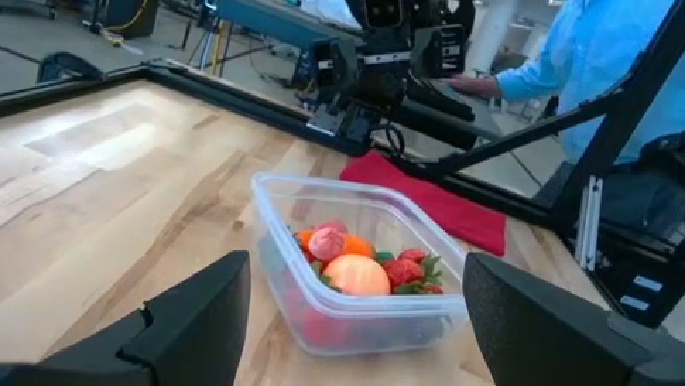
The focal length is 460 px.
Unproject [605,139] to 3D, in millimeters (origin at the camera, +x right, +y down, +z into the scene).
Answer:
(404, -83, 723)

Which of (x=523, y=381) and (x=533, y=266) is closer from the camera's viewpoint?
(x=523, y=381)

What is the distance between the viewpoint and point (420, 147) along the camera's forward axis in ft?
2.925

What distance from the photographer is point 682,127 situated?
87.5cm

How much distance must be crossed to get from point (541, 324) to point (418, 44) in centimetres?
49.7

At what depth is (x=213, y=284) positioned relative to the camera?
83mm

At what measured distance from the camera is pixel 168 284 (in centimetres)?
32.9

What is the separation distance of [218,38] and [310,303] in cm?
108.6

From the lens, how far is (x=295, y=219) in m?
0.448

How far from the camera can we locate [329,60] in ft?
1.884

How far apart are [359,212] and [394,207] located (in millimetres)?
38

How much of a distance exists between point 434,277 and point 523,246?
0.336m

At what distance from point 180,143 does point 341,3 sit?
892 millimetres

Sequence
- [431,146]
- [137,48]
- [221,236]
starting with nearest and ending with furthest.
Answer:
1. [221,236]
2. [431,146]
3. [137,48]

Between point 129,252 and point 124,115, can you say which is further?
point 124,115

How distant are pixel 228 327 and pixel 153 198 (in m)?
0.374

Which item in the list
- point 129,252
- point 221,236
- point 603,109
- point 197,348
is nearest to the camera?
point 197,348

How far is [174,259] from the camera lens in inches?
14.04

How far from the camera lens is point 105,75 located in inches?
24.67

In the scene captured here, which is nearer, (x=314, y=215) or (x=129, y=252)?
(x=129, y=252)

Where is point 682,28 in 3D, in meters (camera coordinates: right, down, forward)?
(0.464, -0.224, 0.644)

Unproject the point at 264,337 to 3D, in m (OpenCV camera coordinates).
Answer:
(-0.055, 0.101, 0.319)

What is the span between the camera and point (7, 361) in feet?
0.766
